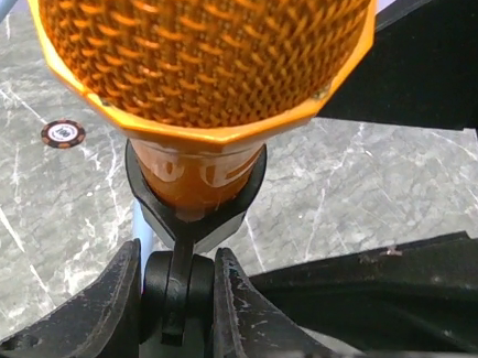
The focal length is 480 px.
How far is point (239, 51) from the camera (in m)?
0.06
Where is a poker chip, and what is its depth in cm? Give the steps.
Pixel: (63, 131)
Opposite edges: (41, 133), (85, 133)
Span in pixels = 85 − 41 = 44 px
Physical span ≈ 4.0 cm
Distance from the camera = focal length × physical span ÷ span in pixels = 480 × 4.0 ÷ 44 = 43.6 cm
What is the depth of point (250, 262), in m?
0.37
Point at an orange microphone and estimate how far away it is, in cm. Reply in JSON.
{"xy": [206, 26], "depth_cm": 6.0}
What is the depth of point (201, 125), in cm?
7.7
